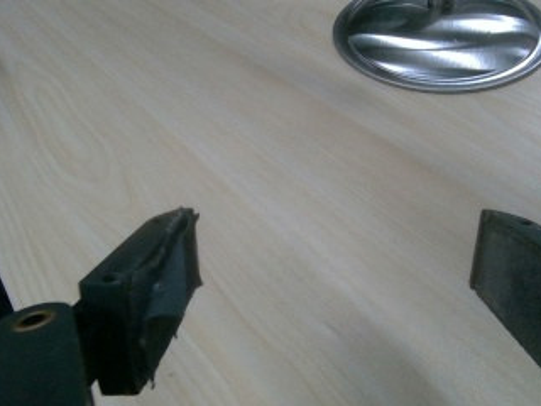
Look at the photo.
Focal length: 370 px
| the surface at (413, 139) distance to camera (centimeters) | 20.1 |
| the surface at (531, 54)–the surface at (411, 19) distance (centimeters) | 8.4 |
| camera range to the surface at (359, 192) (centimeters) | 18.6 |
